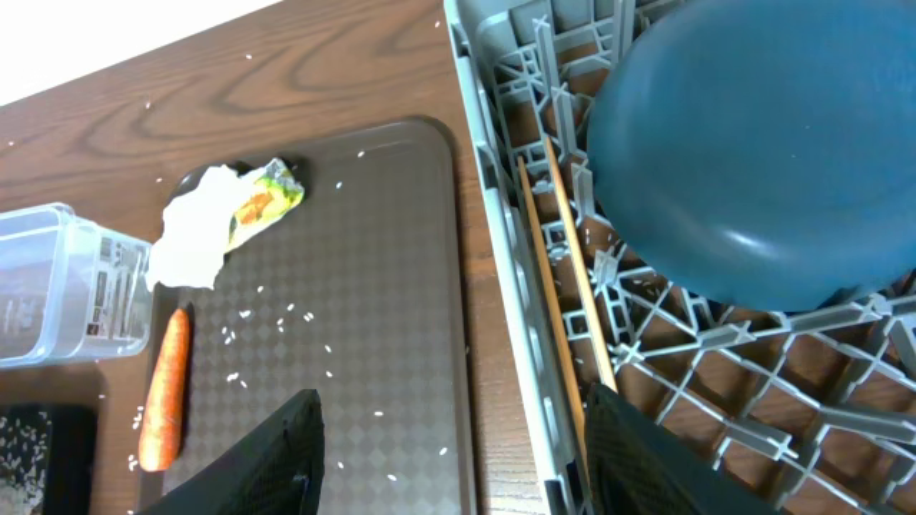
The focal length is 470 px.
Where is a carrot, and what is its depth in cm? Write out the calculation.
Pixel: (161, 435)
Edge pixels: (155, 471), (178, 309)
Size in pixels = sqrt((178 - 155)^2 + (471 - 309)^2) = 164 px
Physical size ≈ 13.6 cm
Distance from the camera = focal length * physical size / size in pixels = 470 * 13.6 / 164 = 39.0 cm
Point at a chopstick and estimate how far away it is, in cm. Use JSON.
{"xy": [603, 359], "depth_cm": 30.5}
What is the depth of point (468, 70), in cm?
29.6
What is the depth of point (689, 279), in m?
0.250
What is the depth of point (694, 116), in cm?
23.7
